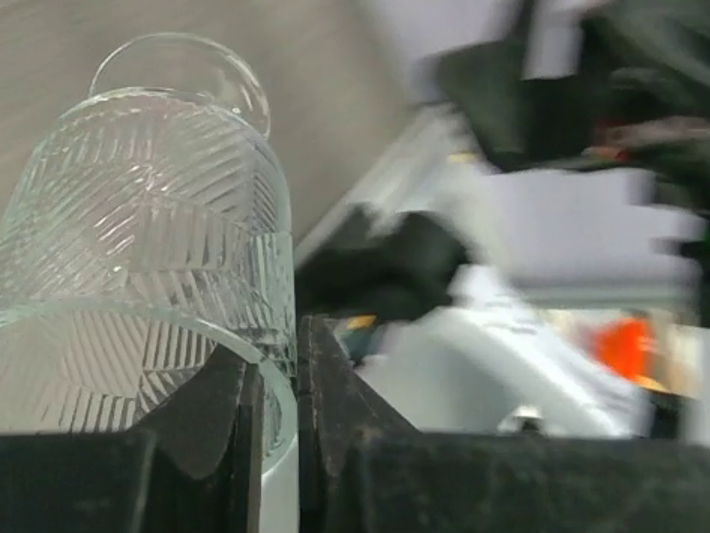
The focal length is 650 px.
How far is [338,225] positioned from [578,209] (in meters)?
0.328

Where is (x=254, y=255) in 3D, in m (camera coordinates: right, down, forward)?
(-0.020, -0.002, 0.126)

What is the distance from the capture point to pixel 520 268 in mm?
914

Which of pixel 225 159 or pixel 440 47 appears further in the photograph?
pixel 440 47

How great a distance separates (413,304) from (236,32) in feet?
0.942

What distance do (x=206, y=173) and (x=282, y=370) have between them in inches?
1.77

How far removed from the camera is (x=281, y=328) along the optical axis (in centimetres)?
12.2

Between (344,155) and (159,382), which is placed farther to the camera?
(344,155)

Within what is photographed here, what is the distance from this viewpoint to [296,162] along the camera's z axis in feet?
2.039

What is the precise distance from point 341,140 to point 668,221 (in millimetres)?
387

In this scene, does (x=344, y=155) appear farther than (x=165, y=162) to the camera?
Yes

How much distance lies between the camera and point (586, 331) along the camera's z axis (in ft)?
3.753

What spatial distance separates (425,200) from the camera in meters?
0.789

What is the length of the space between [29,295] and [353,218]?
0.571 m

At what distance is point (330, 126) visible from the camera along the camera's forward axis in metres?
0.664

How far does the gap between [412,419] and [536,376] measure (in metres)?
0.226

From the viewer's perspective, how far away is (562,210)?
82.3cm

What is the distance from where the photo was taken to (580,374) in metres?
0.570

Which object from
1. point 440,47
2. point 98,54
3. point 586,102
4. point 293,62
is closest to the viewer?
point 586,102

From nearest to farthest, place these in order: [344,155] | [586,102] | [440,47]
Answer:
[586,102] < [344,155] < [440,47]

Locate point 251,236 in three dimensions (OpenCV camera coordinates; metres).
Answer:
(-0.021, -0.006, 0.129)

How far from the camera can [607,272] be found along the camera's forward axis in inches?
33.54

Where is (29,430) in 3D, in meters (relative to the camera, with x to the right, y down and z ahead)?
(-0.070, 0.035, 0.133)
